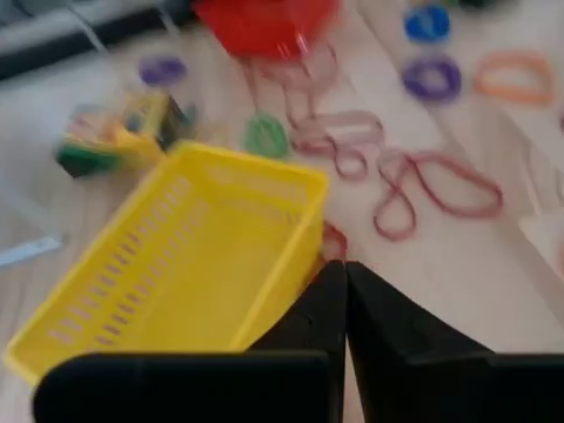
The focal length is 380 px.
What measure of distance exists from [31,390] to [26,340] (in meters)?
0.07

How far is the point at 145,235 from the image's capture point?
9.72 inches

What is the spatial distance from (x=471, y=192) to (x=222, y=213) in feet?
0.58

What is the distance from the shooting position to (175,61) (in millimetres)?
446

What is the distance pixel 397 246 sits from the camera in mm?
235

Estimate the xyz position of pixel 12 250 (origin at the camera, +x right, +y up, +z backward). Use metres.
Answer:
(-0.219, -0.032, -0.325)

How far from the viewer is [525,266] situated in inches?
8.07

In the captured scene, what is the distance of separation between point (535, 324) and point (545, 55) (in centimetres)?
24.4

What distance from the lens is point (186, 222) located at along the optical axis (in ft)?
0.89

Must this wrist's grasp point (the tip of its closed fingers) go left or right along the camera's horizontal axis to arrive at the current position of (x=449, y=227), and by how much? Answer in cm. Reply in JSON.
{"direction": "right", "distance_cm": 8.7}

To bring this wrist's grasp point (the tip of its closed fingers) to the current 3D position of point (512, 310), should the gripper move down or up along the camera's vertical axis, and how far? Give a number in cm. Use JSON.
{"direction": "down", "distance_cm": 3.3}

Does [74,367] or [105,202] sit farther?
[105,202]

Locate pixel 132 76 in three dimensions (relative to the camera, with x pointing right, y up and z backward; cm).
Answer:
(-17.6, 15.9, -46.3)

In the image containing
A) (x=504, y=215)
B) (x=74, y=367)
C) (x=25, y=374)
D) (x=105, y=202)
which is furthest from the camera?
(x=105, y=202)

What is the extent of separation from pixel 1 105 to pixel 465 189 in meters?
0.55

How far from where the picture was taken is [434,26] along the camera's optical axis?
1.177 feet

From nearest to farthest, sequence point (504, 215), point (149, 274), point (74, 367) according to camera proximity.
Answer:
point (74, 367) < point (504, 215) < point (149, 274)

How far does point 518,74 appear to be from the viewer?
0.985 ft

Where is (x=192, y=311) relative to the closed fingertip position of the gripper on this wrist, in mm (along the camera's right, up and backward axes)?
(-75, -44, -136)

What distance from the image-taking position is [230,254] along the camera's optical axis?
10.37 inches

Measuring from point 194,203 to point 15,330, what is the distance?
0.497ft

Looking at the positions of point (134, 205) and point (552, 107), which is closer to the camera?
point (134, 205)

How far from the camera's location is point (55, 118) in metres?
0.45

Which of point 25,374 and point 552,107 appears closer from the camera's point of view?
point 25,374

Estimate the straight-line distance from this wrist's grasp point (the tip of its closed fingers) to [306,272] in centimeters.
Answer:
12.3

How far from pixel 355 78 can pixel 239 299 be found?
0.23m

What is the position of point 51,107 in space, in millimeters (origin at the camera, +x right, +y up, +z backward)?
(-271, 122, -467)
